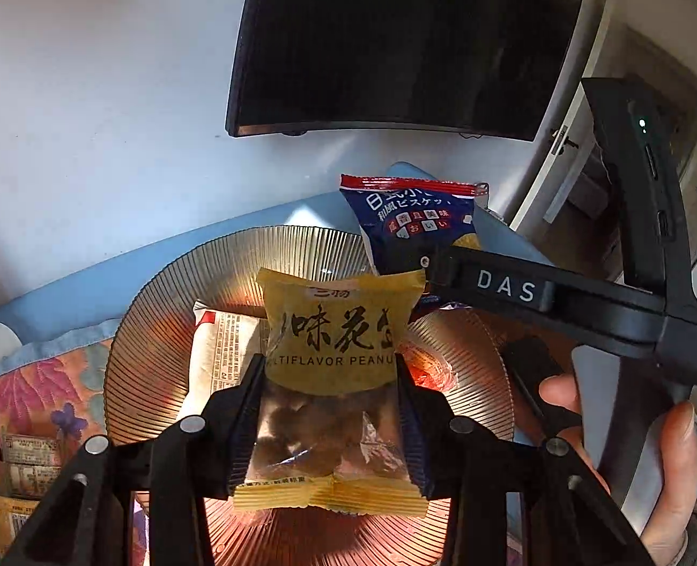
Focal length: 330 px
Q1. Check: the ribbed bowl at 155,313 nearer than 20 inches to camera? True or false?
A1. true

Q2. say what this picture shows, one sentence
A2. A black hand-held gripper has a yellow snack packet between its jaws, over a ribbed glass bowl with other packets in and around it.

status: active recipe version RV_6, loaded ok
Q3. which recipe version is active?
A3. RV_6

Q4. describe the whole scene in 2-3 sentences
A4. A ribbed, see-through bowl sits on a blue surface partly covered by a floral cloth, with snack packets in and around it. A black gripper held by a hand on the right has a yellow packet between its jaws. Behind are a pale wall, a dark screen and a door on the right.

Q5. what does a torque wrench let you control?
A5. How tightly a fastener is turned

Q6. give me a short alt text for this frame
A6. Gripper holding a yellow snack packet over a ribbed glass bowl.

